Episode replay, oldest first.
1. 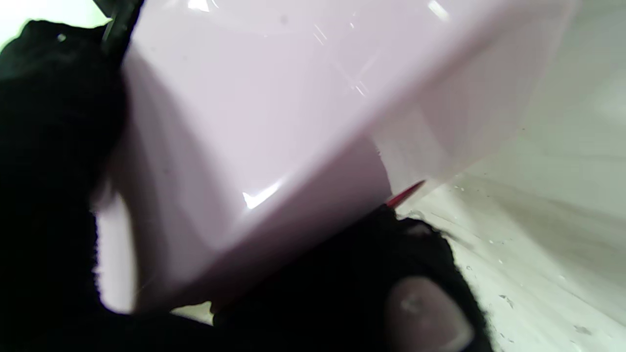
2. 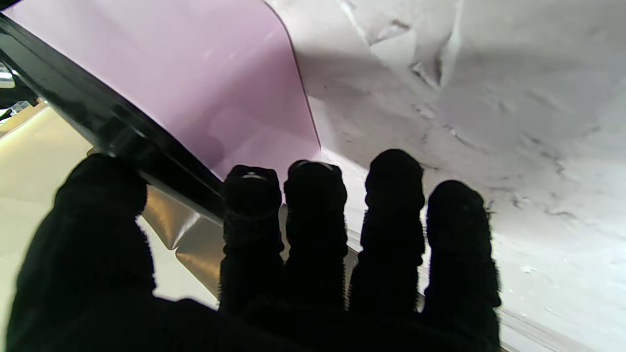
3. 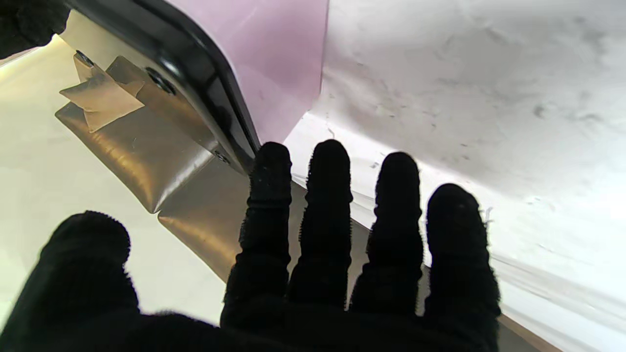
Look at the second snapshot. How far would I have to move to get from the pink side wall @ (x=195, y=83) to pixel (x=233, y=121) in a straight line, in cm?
About 1.9 cm apart.

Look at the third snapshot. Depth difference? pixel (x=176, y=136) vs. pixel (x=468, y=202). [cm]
Around 44.8 cm, I think.

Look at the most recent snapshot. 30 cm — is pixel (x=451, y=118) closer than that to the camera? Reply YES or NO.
YES

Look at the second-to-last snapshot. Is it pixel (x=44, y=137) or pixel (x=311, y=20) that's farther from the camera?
It would be pixel (x=44, y=137).

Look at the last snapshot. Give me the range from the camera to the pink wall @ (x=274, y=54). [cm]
Maybe 11.2 cm.

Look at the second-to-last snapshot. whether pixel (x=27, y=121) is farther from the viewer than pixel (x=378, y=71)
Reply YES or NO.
YES

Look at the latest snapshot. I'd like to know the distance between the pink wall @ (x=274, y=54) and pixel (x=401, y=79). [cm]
They're about 6.2 cm apart.

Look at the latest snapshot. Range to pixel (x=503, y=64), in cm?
Its depth is about 9.5 cm.

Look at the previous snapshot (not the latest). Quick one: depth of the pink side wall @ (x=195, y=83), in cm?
Approximately 9.0 cm.

